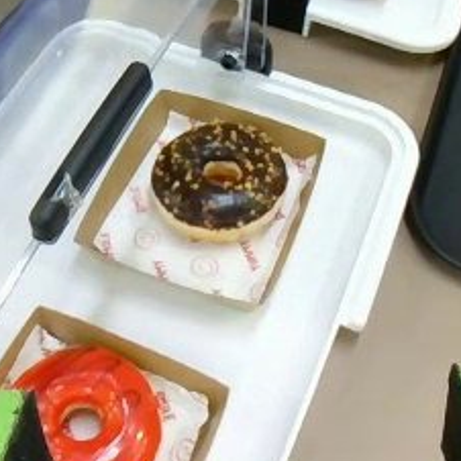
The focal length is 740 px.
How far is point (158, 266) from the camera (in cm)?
49.0
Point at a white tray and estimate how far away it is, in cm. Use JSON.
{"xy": [266, 351], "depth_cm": 45.6}
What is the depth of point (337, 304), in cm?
47.1
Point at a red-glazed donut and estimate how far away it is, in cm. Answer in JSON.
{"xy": [80, 378], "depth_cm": 41.1}
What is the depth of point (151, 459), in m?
0.394
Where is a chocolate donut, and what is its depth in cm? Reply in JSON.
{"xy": [221, 174], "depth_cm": 50.8}
